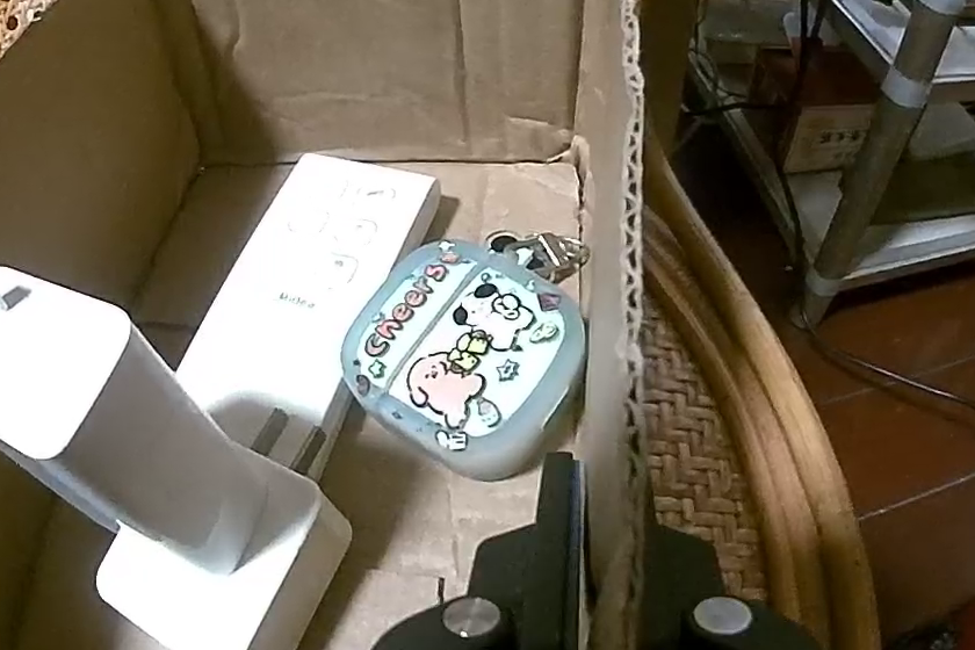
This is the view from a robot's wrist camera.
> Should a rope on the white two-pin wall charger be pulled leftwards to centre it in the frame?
no
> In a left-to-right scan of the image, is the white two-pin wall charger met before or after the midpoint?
before
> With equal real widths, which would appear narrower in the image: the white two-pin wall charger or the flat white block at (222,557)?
the flat white block
